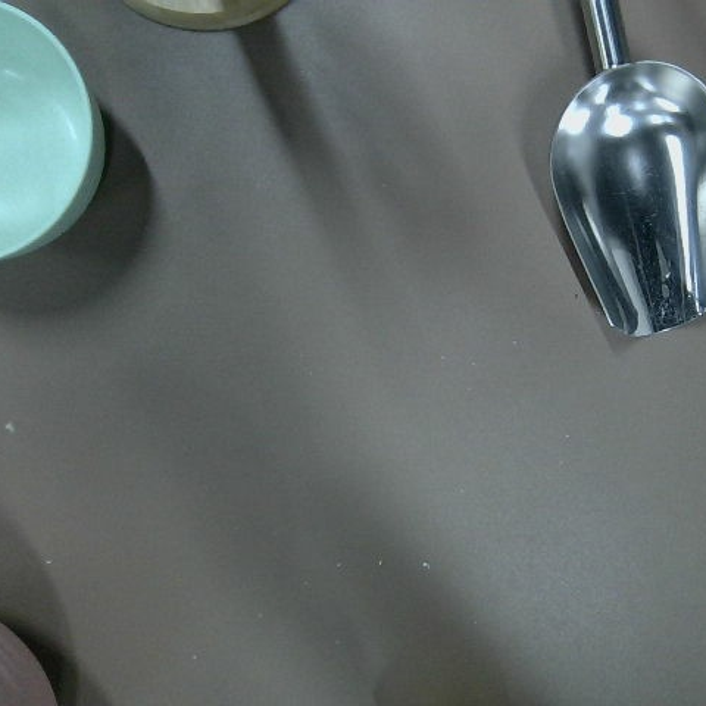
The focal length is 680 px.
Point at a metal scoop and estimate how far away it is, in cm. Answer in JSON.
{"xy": [639, 143], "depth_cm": 36.3}
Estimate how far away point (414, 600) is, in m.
0.402
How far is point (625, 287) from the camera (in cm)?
38.1
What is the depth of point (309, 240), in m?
0.395
